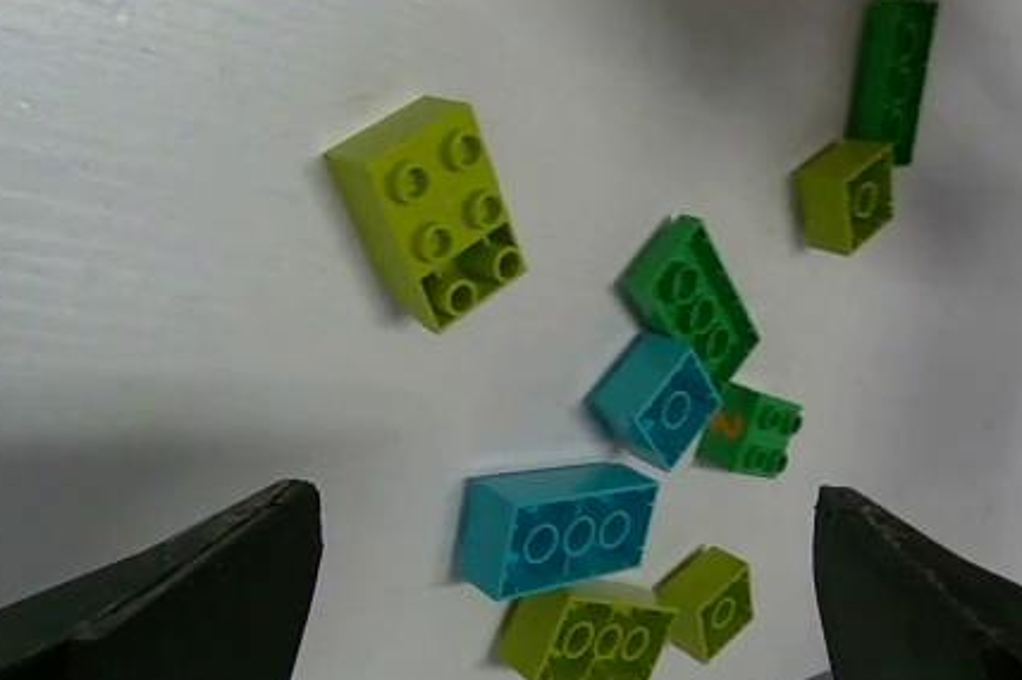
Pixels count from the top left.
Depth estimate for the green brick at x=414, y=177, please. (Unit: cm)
roughly 21 cm
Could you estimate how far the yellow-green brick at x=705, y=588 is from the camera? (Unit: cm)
roughly 36 cm
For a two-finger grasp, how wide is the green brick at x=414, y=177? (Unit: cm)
roughly 4 cm
